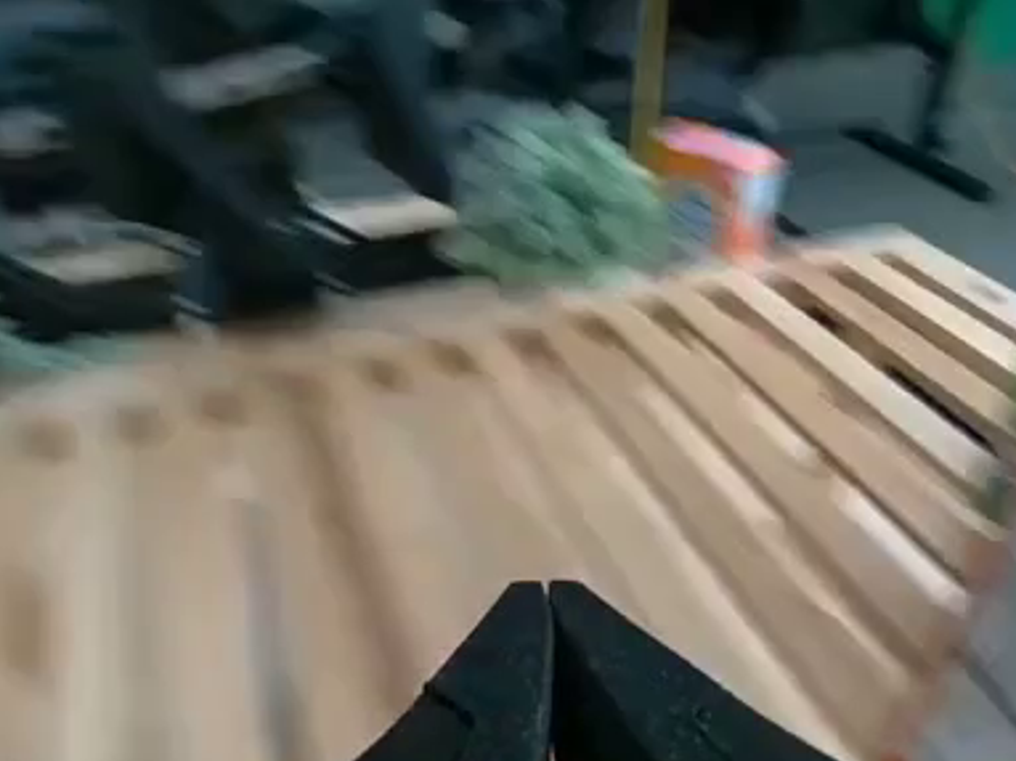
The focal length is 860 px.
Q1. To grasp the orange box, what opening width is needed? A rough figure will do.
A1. 3 in

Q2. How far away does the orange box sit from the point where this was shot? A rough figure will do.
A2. 23 in

